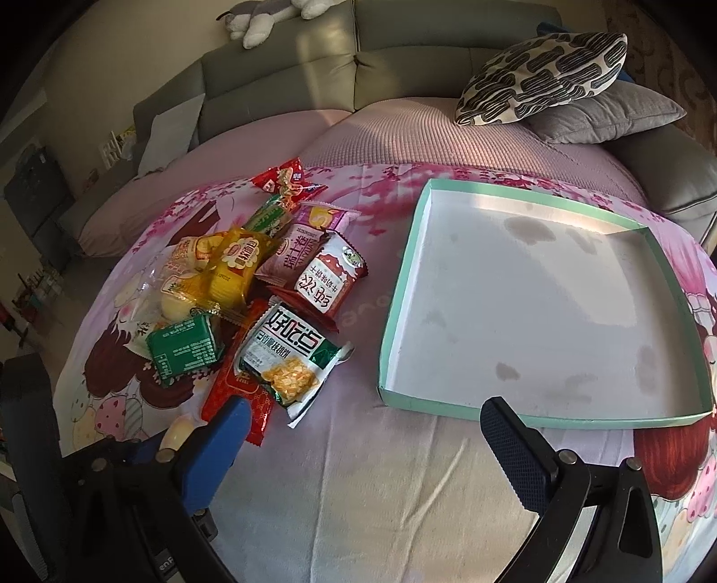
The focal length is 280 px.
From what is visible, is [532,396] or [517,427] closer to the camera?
[517,427]

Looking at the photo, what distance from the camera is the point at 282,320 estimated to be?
18.1 centimetres

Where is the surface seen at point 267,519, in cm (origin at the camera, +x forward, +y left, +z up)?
(13.4, 6.2, -13.0)

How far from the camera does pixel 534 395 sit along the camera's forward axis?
0.494 feet

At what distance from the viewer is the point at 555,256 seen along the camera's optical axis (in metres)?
0.212

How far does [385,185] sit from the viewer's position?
31.9 centimetres

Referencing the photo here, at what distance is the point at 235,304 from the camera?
0.206 meters

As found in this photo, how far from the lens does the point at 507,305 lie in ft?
0.631

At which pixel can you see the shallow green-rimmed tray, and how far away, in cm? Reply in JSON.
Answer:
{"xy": [538, 310], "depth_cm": 18.5}

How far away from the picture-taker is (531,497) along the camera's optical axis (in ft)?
0.192

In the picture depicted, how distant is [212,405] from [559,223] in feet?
1.241

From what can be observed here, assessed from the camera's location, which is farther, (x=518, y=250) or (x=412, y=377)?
(x=518, y=250)

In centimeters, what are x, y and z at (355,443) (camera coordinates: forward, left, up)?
(15.8, 0.5, -7.8)

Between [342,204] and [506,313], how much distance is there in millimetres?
220

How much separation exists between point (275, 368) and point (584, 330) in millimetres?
229

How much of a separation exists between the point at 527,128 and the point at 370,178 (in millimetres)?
353

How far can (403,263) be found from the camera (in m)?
0.195
